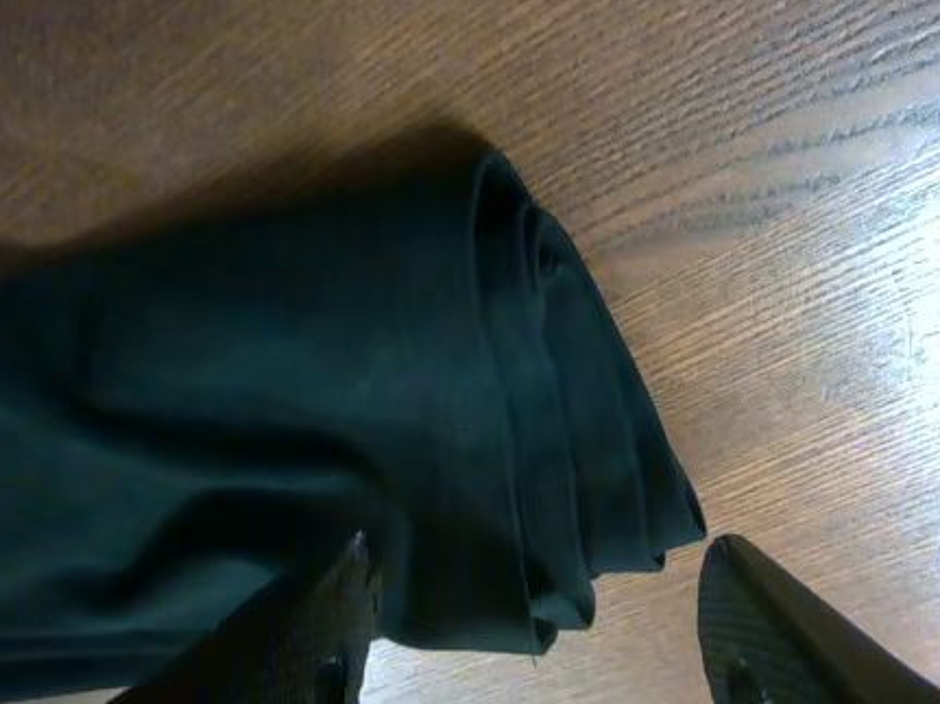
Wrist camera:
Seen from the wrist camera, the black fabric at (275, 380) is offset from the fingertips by 66 millimeters left.
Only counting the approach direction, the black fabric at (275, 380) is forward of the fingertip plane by 83 millimeters.
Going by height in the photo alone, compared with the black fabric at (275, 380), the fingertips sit lower.
